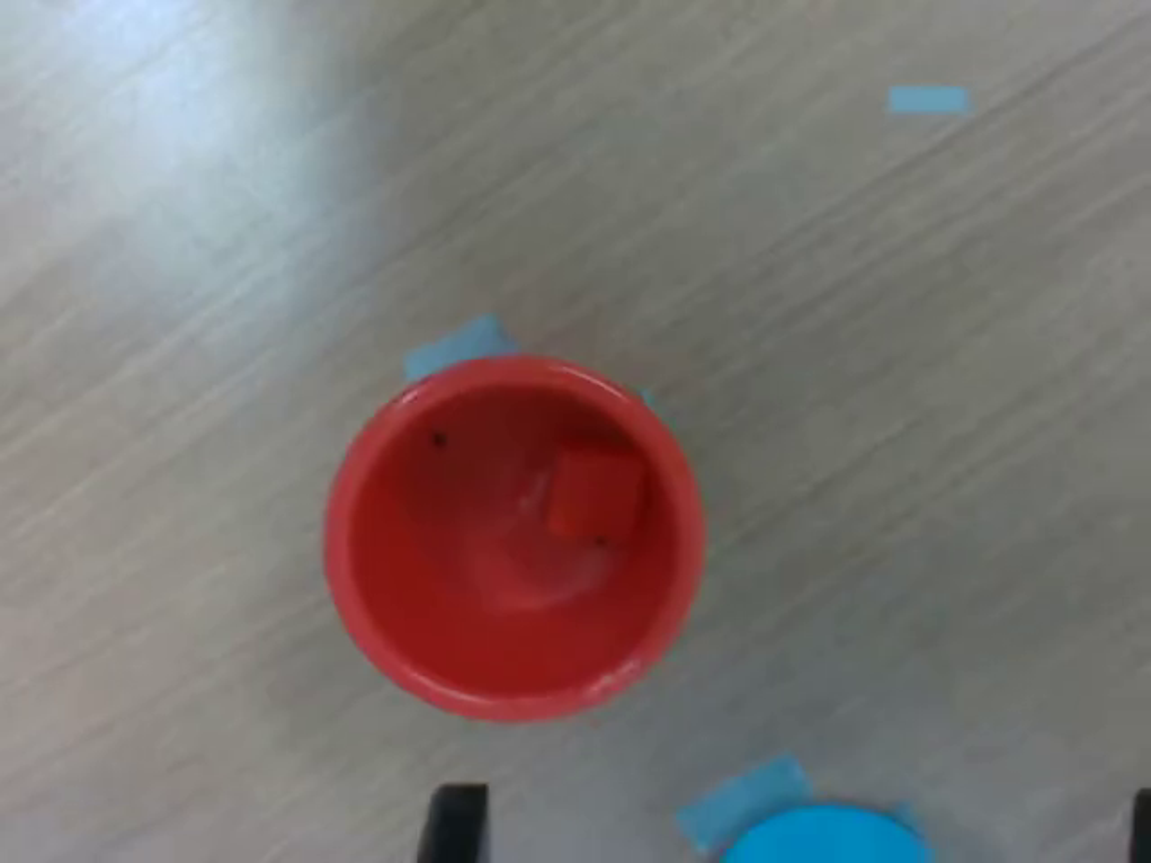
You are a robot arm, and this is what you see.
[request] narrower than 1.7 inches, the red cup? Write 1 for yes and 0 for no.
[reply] 0
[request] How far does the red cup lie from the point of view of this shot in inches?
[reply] 13.6 inches
